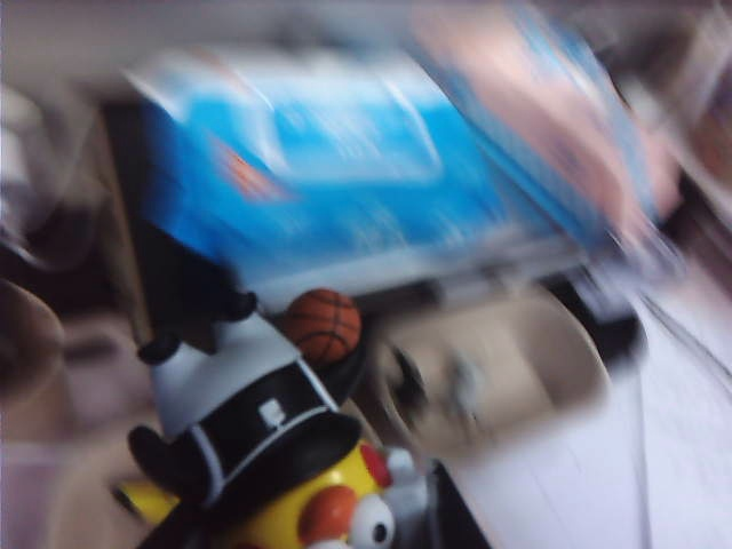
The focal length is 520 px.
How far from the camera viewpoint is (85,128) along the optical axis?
0.34 m

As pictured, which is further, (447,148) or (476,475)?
(476,475)

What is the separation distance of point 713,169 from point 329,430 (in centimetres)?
65.1

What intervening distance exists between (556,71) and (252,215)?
24.1 centimetres

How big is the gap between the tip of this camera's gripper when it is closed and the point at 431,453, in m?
0.31

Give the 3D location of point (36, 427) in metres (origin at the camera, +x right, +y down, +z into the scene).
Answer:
(-0.213, 0.095, 0.327)

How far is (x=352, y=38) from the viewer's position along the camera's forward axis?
367mm

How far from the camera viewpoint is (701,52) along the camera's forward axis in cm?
54.6

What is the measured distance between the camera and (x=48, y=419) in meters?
0.33

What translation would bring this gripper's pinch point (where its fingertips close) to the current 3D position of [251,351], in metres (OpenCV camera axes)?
(-0.013, -0.025, -0.004)

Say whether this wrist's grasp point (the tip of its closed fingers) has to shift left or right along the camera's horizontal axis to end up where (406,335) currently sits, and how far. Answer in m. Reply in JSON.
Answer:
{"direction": "right", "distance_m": 0.033}

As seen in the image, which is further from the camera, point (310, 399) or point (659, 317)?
point (659, 317)

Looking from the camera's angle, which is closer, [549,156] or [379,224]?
[379,224]

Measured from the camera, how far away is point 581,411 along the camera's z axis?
39.7cm

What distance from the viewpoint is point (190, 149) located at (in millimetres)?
277

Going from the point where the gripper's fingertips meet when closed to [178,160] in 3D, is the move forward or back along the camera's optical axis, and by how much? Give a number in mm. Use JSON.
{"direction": "forward", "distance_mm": 179}

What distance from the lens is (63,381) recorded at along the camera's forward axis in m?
0.34

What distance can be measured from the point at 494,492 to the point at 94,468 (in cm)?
26.6

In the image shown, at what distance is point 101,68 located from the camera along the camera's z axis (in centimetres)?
36.5

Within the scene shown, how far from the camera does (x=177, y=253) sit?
0.973 feet

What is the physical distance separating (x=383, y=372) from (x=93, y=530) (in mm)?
205

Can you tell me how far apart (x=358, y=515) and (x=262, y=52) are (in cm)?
32.1

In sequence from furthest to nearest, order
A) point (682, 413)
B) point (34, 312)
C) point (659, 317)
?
1. point (659, 317)
2. point (682, 413)
3. point (34, 312)

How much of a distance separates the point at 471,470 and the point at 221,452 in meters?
0.34

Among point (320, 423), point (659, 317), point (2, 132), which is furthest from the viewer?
point (659, 317)

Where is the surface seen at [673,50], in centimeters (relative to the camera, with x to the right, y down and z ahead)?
(32.1, -24.3, 56.2)

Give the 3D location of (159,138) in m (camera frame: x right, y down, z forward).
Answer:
(-0.116, -0.074, 0.281)
